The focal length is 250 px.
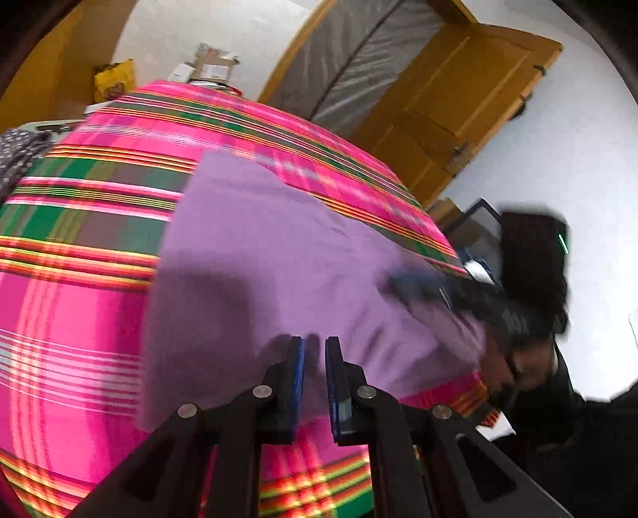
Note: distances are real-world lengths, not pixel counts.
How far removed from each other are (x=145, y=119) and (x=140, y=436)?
13.83 inches

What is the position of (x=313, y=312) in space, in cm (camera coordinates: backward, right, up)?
(-15.6, -0.2, -2.2)

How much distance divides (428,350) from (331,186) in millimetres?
255

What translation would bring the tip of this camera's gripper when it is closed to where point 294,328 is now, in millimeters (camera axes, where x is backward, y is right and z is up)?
(-12, -13, 5)

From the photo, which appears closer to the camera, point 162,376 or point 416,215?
point 162,376

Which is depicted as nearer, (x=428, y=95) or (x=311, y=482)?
(x=311, y=482)

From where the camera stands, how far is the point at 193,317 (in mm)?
119

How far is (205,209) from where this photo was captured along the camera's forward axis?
0.165 m

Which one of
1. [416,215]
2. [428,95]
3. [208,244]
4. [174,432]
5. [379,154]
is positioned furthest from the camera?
[379,154]

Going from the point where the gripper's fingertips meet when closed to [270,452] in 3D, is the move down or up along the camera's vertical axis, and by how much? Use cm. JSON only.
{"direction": "down", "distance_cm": 5.8}

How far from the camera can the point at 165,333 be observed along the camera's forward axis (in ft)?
0.352

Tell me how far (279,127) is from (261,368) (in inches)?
17.94

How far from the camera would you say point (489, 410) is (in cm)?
21.7

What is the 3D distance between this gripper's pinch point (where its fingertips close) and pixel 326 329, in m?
0.026

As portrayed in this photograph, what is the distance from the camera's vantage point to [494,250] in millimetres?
823

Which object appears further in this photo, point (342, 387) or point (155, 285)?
point (155, 285)

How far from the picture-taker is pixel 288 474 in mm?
99

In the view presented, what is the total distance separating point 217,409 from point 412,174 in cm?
124.9

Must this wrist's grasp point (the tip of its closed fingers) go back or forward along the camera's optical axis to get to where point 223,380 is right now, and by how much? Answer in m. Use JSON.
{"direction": "back", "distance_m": 0.023}

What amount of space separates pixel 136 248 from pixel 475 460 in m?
0.197

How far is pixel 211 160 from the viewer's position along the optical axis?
20.7 cm

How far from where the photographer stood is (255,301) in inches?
5.54

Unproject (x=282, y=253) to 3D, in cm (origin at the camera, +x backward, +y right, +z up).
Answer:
(-17.3, -2.4, 1.8)

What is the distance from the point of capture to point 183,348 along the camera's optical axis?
0.353 ft

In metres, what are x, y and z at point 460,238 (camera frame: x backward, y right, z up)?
(-0.936, 0.635, 0.179)

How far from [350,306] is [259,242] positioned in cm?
8.0

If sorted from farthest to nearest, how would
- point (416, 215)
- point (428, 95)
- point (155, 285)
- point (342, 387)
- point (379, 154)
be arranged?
point (379, 154), point (428, 95), point (416, 215), point (155, 285), point (342, 387)
